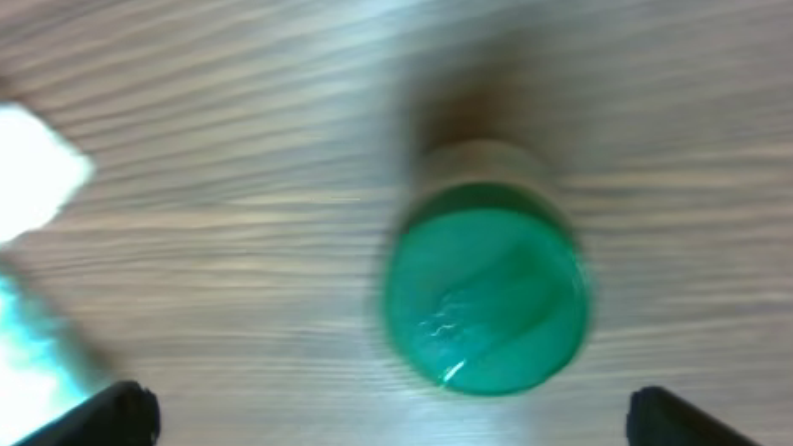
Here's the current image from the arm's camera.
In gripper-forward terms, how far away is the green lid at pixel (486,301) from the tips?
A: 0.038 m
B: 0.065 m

B

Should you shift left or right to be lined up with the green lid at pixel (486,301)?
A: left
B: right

B

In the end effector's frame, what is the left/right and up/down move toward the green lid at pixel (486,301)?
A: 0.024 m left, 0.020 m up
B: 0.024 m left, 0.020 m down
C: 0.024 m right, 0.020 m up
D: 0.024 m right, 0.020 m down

D

